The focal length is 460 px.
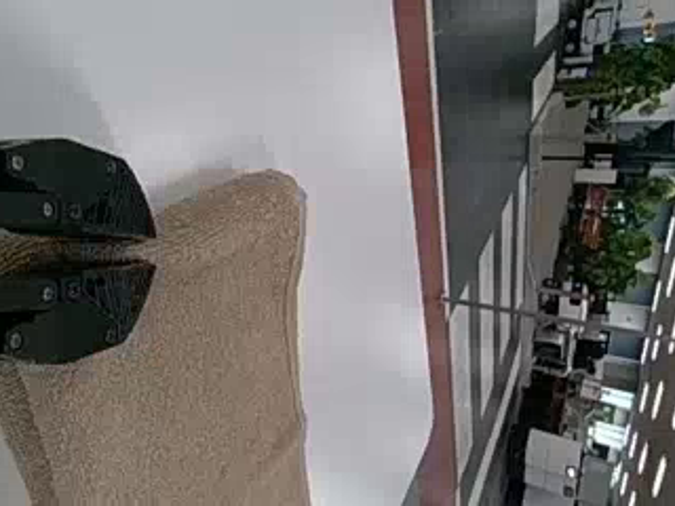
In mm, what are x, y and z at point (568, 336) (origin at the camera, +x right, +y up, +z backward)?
(3800, -1377, -7771)

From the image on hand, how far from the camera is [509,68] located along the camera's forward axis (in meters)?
4.695

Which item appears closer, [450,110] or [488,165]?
[450,110]

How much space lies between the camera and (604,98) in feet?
24.980

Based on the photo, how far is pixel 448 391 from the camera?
4.079 metres

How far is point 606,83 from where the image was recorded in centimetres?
751.4

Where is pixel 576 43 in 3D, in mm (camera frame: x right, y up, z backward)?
(4081, 3595, -8009)

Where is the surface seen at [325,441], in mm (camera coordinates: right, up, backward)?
(-11, -173, -418)

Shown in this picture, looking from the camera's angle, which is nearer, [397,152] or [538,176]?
[397,152]

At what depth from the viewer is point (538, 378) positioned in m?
8.887

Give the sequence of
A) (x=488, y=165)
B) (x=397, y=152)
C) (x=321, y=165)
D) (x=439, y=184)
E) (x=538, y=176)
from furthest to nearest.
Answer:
(x=538, y=176)
(x=488, y=165)
(x=439, y=184)
(x=397, y=152)
(x=321, y=165)

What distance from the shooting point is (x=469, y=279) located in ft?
13.954

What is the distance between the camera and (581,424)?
895.2 cm

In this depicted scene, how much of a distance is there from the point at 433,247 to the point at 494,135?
5.980 feet

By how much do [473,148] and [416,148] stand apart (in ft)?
4.091

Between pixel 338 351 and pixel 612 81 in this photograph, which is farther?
pixel 612 81

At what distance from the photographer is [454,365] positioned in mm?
4158

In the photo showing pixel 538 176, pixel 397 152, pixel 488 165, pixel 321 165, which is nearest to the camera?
pixel 321 165

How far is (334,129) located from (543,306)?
8.550m

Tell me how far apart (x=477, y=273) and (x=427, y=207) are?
5.297 feet

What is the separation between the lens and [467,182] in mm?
3880

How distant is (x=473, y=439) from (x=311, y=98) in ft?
18.187

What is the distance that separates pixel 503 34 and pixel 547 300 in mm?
5081
